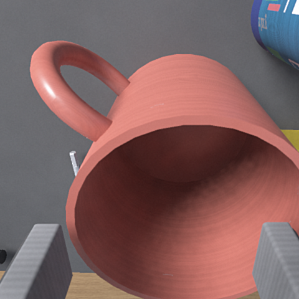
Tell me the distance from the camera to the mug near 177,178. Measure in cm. I'd estimate 19.4 cm.
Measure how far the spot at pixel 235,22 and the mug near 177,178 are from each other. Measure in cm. They're about 10.5 cm apart.
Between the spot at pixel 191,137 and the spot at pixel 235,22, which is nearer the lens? That's the spot at pixel 235,22.
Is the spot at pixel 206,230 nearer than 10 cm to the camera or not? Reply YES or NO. NO.
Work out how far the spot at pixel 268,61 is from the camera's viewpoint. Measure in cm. Roughly 15.5 cm.
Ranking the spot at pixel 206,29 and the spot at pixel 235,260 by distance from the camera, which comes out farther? The spot at pixel 206,29 lies farther out.
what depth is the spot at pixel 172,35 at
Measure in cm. 15.2 cm or so.
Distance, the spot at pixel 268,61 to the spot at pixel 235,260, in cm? About 11.0 cm apart.
